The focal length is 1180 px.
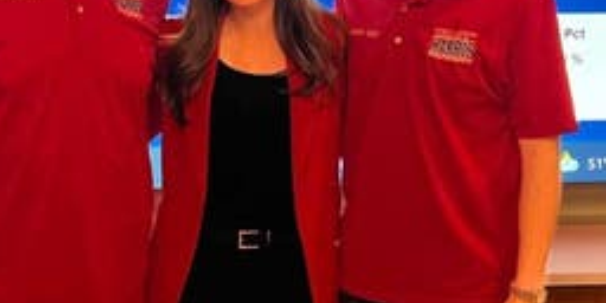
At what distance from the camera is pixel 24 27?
2.01 metres

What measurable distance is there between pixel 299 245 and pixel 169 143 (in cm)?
30

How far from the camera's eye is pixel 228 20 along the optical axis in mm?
2107

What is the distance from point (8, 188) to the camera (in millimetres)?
2051

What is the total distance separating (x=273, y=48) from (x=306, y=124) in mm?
149

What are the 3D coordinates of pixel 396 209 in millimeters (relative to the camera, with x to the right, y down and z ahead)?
(170, 105, 2158)

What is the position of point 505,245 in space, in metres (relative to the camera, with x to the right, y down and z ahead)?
(0.37, 0.17, 2.17)

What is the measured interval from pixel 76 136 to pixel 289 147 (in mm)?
375

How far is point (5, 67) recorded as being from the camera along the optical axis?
200 centimetres

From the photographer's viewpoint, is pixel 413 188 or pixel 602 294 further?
pixel 602 294

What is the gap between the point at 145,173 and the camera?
2.17 metres

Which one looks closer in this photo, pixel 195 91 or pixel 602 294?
pixel 195 91

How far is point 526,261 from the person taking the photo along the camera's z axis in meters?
2.11

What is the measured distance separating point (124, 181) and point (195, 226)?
0.16 metres

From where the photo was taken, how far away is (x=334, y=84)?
2115 mm

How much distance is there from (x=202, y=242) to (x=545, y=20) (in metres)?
0.72

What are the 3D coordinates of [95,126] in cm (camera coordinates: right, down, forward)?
(-37, -4, 207)

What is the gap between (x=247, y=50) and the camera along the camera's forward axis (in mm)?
2081

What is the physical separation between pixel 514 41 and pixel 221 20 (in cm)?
52

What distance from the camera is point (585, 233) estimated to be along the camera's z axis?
3039mm

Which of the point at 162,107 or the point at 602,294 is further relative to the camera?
the point at 602,294
